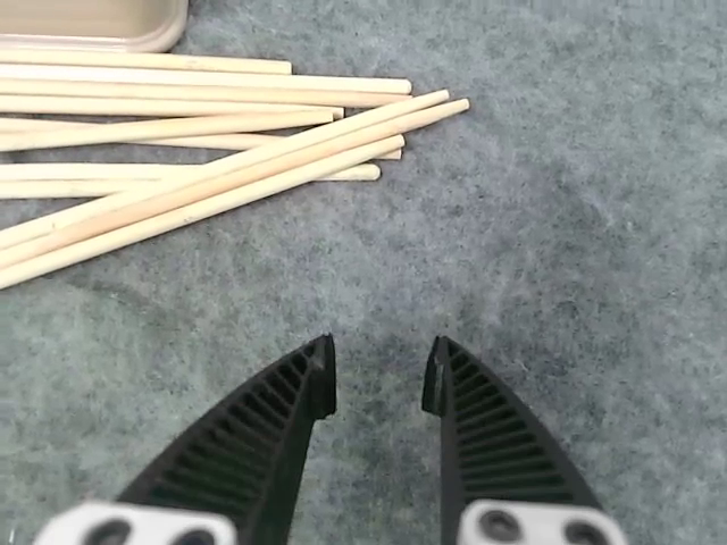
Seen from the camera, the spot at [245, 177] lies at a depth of 16.8 cm.
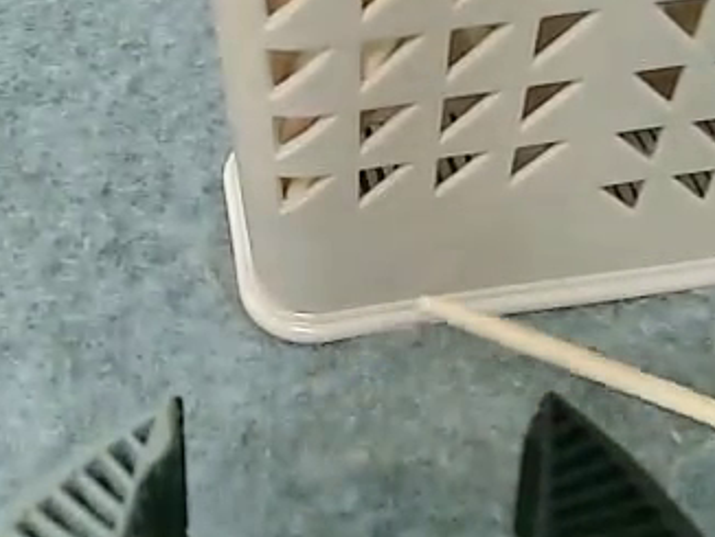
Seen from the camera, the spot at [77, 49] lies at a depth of 27.2 cm.
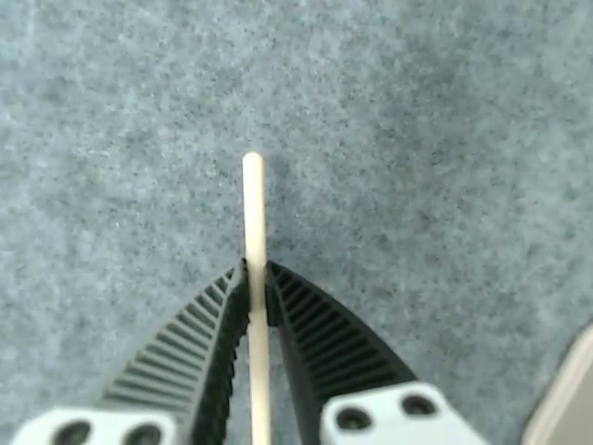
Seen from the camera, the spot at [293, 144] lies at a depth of 13.9 cm.
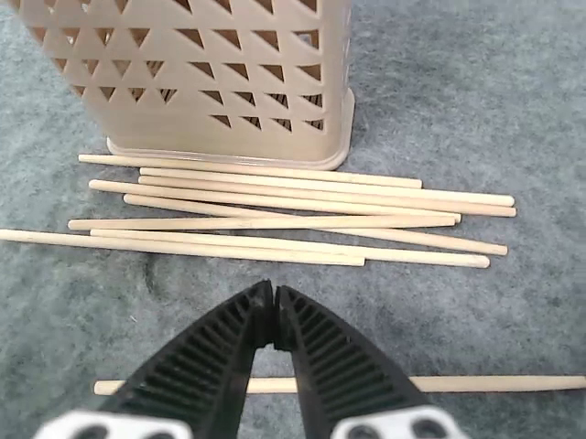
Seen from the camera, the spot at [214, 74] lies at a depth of 17.5 cm.
